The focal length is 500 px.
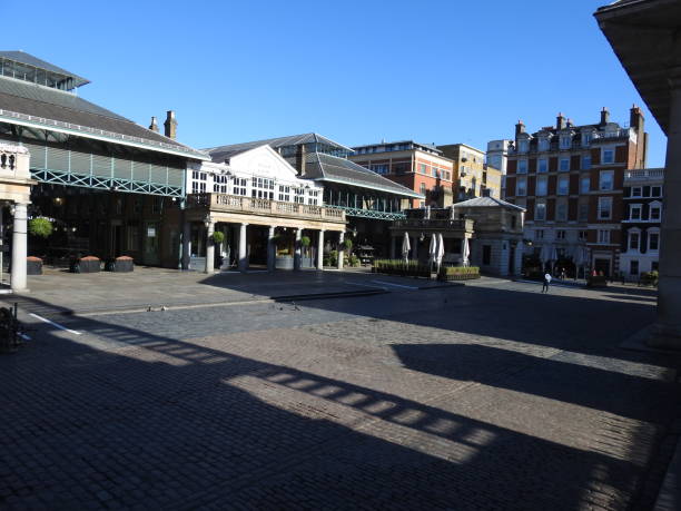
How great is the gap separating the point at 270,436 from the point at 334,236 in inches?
1587

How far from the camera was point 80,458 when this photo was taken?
18.0 feet

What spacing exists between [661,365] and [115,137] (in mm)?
28477

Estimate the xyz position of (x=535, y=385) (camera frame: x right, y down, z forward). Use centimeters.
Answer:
(367, 244, 930)

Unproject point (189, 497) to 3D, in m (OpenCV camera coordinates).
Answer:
(-1.46, 2.34, 4.80)

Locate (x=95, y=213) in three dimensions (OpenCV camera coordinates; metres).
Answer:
(-20.29, -3.50, 40.94)

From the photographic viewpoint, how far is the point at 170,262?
115 feet

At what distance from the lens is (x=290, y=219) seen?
37.7 meters

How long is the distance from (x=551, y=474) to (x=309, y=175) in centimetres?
4055

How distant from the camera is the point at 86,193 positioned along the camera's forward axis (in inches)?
1594

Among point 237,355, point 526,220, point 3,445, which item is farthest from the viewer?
point 526,220

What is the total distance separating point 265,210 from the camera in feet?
117

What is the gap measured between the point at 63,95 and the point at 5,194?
18.1 m

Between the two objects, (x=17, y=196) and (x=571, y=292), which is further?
(x=571, y=292)

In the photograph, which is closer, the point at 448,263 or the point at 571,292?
the point at 571,292

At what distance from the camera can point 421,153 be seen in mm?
63000

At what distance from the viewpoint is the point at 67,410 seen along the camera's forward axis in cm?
689

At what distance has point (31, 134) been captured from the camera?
87.9ft

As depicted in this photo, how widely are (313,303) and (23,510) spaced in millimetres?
16297

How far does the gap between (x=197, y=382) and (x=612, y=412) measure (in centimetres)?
680

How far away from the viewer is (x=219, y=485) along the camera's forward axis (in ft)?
16.5

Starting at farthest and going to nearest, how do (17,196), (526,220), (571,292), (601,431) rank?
1. (526,220)
2. (571,292)
3. (17,196)
4. (601,431)

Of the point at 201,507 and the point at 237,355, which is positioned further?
the point at 237,355
